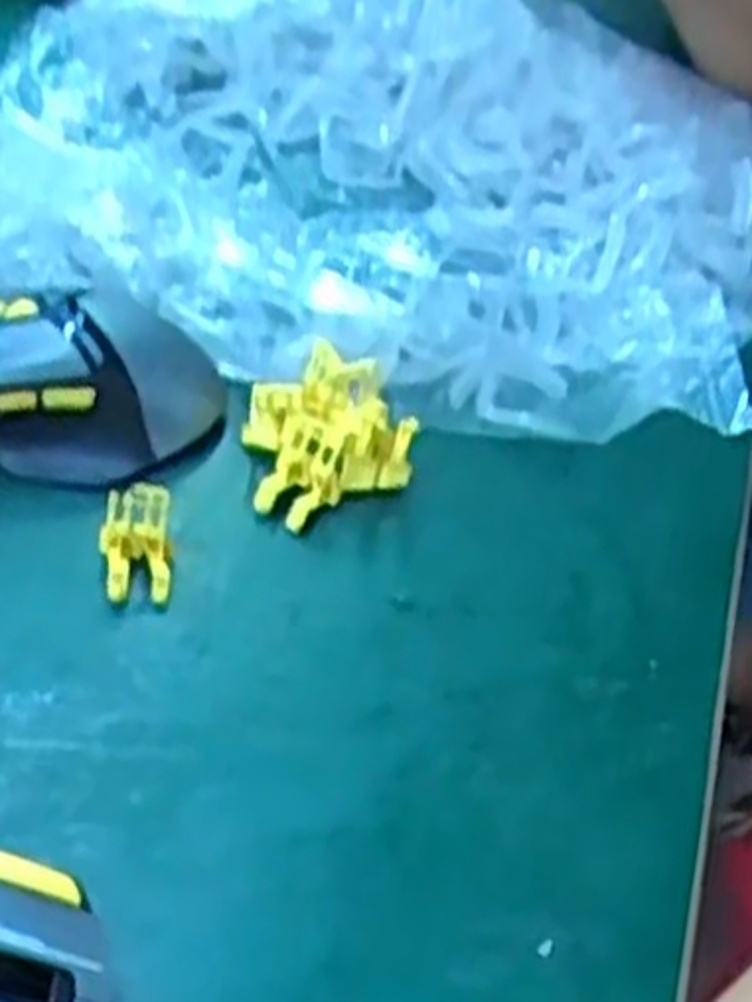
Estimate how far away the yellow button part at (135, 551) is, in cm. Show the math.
Edge pixels: (156, 483), (155, 608)
Physical size ≈ 4.0 cm
Apparent size = √((156 - 155)² + (608 - 483)²) = 125 px
Focal length ≈ 1460 px
Depth = focal length × physical size / apparent size = 1460 × 4.0 / 125 = 46.7 cm
